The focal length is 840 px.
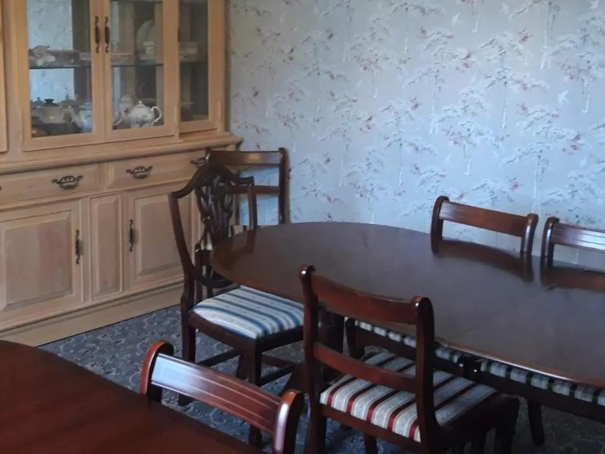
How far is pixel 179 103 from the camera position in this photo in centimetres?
419

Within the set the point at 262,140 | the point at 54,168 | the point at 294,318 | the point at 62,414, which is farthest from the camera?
the point at 262,140

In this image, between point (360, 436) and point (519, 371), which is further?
point (360, 436)

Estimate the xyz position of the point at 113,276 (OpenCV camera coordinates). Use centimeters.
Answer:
(-90, 24, 399)

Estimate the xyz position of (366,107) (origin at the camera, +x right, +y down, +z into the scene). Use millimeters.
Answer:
(303, -568, 3968)

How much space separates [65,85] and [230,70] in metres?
1.04

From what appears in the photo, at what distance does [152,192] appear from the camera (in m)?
4.07

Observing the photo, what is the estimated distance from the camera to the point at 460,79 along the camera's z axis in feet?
11.9

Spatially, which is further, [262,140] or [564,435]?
[262,140]

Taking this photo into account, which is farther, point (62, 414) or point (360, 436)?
point (360, 436)

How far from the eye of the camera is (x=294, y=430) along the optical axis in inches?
59.3

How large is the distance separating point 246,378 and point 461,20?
1753 millimetres

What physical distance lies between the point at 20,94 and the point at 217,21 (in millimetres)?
1191

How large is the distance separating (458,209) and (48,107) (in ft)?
6.10

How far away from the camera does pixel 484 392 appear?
2447mm

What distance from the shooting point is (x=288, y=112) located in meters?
4.29

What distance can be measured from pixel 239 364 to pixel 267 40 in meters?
1.85

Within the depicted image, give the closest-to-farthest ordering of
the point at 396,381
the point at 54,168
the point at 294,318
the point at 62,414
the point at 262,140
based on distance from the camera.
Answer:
the point at 62,414 → the point at 396,381 → the point at 294,318 → the point at 54,168 → the point at 262,140

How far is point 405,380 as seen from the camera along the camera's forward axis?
2137 millimetres

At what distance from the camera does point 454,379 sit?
2.51 m

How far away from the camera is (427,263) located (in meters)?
2.78

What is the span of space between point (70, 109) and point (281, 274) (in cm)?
167

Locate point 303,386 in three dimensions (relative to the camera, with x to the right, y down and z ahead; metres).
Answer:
(0.00, 0.51, 2.71)
